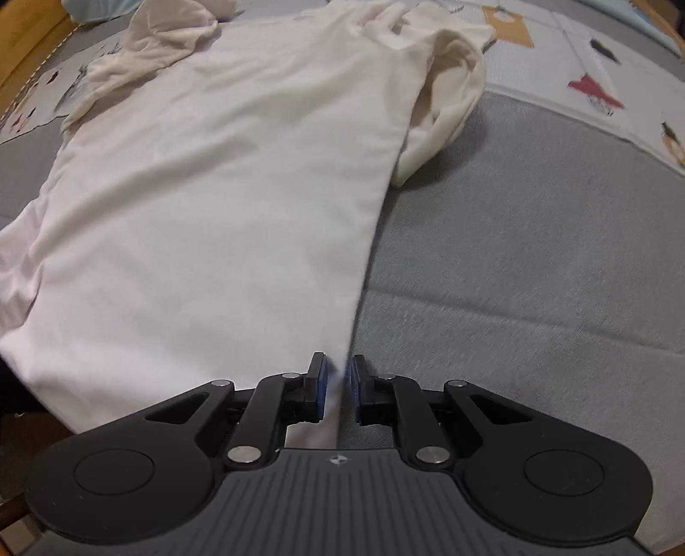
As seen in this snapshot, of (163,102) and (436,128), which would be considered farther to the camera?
(163,102)

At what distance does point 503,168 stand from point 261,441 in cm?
21.5

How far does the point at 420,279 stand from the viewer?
176 millimetres

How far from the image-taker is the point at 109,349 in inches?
6.83

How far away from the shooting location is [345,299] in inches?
6.66

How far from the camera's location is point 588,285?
0.159m

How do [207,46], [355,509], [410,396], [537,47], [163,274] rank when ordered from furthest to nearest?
[207,46] > [537,47] > [163,274] > [410,396] > [355,509]

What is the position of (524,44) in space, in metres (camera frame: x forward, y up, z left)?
(0.232, 0.265, -0.202)

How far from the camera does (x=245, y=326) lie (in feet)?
0.560

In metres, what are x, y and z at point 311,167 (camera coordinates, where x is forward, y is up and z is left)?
(0.192, 0.074, 0.017)

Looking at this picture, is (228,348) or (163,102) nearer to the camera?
(228,348)

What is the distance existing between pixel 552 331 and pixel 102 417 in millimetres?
284

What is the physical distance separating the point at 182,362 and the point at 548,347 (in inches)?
8.28

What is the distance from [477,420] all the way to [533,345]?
0.117 m

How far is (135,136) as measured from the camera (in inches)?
9.35

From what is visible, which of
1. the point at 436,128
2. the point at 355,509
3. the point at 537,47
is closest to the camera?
the point at 355,509

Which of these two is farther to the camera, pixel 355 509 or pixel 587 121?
pixel 587 121

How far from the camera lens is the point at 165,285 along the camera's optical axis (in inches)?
7.28

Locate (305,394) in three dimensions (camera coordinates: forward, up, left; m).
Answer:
(0.095, -0.033, 0.010)

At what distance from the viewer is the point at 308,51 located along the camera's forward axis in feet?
0.801

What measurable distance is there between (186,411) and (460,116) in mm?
181

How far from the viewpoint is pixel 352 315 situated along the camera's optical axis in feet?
0.547

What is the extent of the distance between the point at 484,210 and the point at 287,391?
0.527 ft
